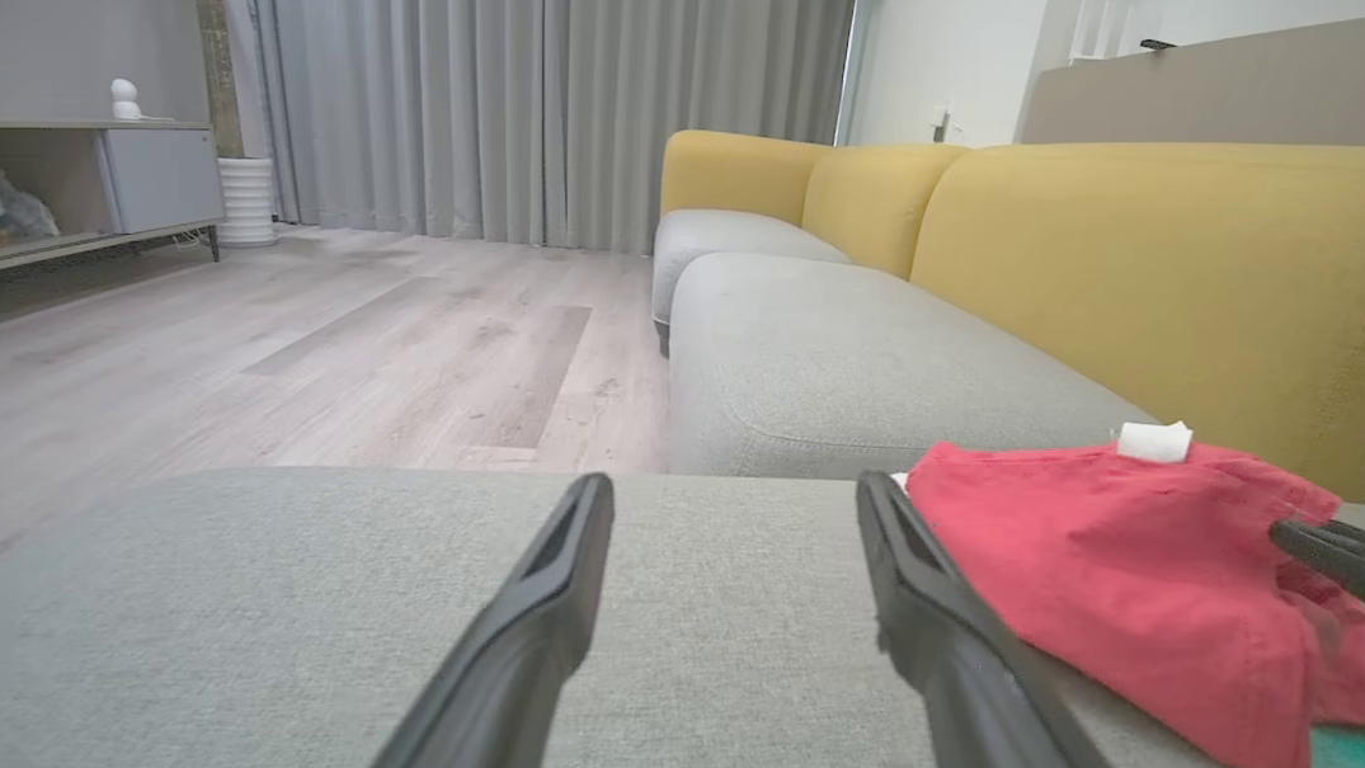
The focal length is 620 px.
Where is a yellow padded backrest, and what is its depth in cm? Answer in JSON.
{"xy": [1285, 290], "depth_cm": 64.6}
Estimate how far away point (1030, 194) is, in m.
1.130
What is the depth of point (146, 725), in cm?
20.1
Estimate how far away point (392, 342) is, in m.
1.687
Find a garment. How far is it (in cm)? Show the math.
Location: (1111, 546)
Endpoints: (1108, 686), (1251, 456)
Apparent size = √((1251 - 1108)² + (686 - 456)²) = 271 px
True size ≈ 10.6 cm
Depth = focal length · true size / apparent size = 620 · 10.6 / 271 = 24.3 cm
